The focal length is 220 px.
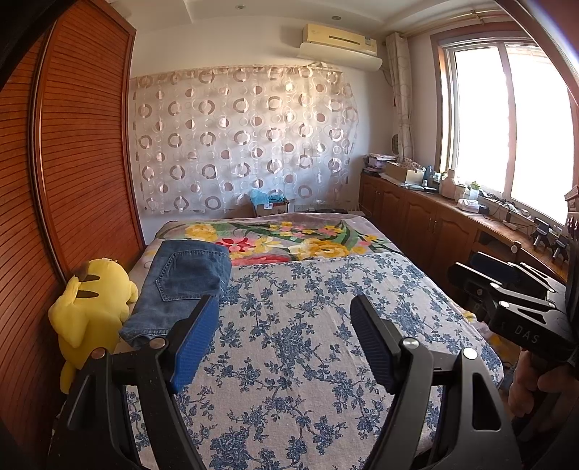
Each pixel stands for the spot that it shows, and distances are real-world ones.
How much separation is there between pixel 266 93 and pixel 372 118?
1131mm

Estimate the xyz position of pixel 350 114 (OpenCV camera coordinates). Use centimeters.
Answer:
(68.4, -129.1, 193.3)

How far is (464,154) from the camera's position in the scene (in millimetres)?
1318

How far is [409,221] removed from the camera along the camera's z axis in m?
1.619

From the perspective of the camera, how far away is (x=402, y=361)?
0.210 ft

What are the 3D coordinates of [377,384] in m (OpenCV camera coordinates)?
(0.132, 0.198, 0.246)

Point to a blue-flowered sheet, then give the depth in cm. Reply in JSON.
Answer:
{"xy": [290, 307], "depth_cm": 40.1}

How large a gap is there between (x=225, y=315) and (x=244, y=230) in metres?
0.988

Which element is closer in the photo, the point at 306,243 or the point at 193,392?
the point at 193,392

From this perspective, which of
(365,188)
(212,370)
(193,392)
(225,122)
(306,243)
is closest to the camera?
(193,392)

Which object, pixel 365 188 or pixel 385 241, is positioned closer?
pixel 385 241

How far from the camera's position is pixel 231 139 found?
1.861 meters

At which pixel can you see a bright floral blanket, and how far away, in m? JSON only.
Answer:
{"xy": [290, 238], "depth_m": 1.275}

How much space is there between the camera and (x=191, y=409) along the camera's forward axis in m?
0.209

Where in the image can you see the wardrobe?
(72, 144)

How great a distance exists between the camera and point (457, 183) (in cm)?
131.0

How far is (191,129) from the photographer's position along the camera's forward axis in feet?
5.676

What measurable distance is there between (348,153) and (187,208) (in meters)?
1.698

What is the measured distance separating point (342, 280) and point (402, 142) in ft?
6.516

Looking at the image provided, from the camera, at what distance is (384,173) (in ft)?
6.354

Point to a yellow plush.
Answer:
(91,303)

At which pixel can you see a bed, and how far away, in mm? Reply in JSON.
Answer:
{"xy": [326, 362], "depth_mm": 291}
